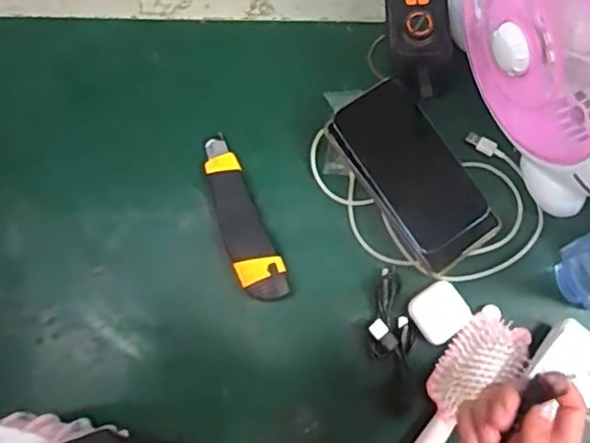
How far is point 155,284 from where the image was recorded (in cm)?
57.9

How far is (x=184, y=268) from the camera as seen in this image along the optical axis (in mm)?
577

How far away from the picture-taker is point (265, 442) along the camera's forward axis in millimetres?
538

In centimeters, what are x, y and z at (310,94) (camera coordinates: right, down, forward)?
(1.6, -12.3, 57.8)

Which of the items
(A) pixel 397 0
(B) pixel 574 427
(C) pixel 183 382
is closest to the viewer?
(B) pixel 574 427

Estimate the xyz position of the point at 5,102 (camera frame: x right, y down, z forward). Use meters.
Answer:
(-0.265, -0.115, 0.606)

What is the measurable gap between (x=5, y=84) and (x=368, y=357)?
1.387 ft

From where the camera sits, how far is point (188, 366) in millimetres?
567

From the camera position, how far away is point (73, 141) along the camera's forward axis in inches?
23.38

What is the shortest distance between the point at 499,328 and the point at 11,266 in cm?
42.7

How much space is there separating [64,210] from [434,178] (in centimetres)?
34.4

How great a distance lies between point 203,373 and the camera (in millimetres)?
563

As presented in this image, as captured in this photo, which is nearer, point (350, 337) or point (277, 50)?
point (350, 337)

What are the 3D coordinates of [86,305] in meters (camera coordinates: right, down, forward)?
(-0.177, 0.069, 0.583)

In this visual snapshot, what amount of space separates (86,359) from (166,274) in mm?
94

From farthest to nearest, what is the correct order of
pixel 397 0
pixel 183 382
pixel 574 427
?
pixel 183 382 → pixel 397 0 → pixel 574 427

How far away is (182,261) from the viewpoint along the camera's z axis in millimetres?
577

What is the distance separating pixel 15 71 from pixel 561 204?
1.713 ft

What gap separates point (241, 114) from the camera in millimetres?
584

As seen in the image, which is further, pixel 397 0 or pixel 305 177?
pixel 305 177

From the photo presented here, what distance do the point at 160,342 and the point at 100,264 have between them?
8.8 centimetres

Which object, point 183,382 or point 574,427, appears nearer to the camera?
point 574,427

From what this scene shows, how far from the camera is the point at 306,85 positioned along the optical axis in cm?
58.0
